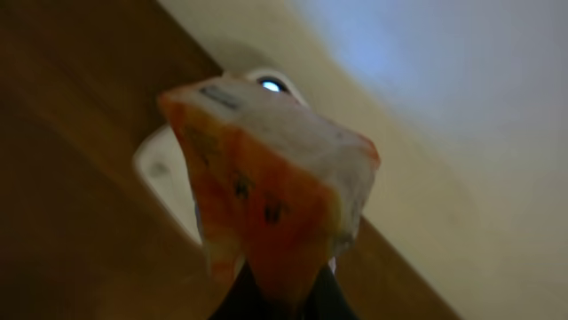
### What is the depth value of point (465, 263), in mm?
Maybe 303mm.

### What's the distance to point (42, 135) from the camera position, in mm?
The camera is 217mm from point (42, 135).

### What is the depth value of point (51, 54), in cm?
23.3cm.

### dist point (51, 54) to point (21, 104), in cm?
Roughly 4.8cm.

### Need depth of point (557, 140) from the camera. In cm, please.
Roughly 17.5cm from the viewpoint.

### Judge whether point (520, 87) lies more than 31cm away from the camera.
no

